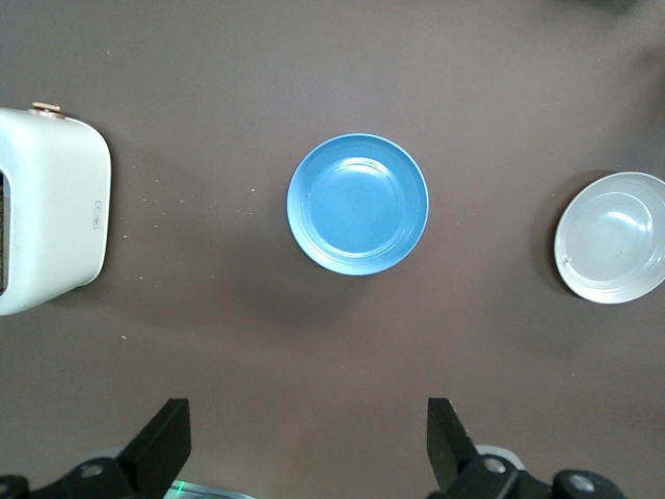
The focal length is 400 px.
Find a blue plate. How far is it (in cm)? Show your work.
Pixel: (356, 200)
Edge pixels: (287, 204), (428, 204)
Apparent size = 428 - 287 = 141 px
Real size: about 19.8 cm
Distance from the camera = focal length * real size / apparent size = 400 * 19.8 / 141 = 56.2 cm
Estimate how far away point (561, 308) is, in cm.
63.6
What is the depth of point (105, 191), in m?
0.544
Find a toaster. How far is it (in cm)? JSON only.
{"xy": [54, 156], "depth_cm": 43.4}
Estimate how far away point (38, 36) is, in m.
0.523
